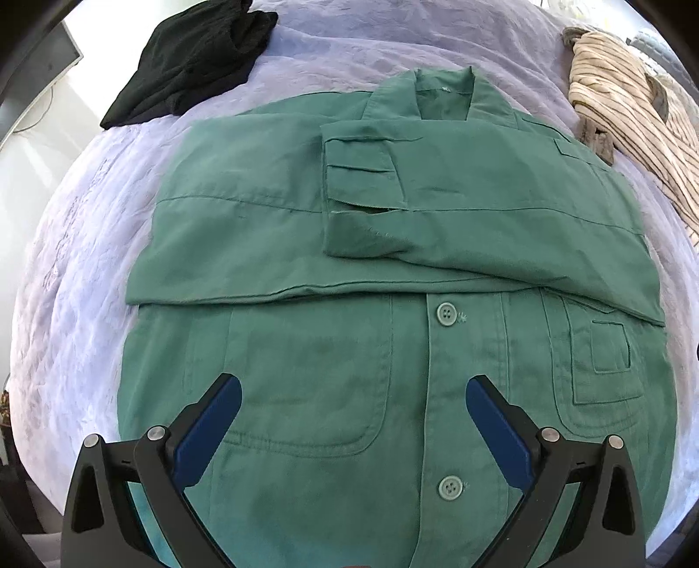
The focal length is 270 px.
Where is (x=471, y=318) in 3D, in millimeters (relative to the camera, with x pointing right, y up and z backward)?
(79, -14, -160)

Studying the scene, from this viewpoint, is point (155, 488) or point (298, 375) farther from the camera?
point (298, 375)

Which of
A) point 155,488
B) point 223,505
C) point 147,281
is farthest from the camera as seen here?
point 147,281

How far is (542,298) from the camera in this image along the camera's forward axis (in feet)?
0.523

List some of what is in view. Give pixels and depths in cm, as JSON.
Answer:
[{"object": "green shirt", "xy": [393, 245], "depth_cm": 17.2}]

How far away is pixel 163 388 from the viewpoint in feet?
0.471

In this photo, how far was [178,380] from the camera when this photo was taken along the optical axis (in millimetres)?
146

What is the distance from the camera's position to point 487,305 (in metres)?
0.163

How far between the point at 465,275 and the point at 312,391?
123 millimetres

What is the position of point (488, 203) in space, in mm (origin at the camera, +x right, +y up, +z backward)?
(110, 73, -182)

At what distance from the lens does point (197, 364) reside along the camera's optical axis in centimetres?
15.0

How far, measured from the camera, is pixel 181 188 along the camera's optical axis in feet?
0.665

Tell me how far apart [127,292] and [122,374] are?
2.72 inches

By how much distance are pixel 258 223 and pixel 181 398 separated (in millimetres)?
135

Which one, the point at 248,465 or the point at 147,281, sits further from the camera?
the point at 147,281

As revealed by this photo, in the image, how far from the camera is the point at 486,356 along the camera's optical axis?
148mm

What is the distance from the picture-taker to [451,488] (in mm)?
116

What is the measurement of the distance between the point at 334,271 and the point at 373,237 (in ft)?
0.110
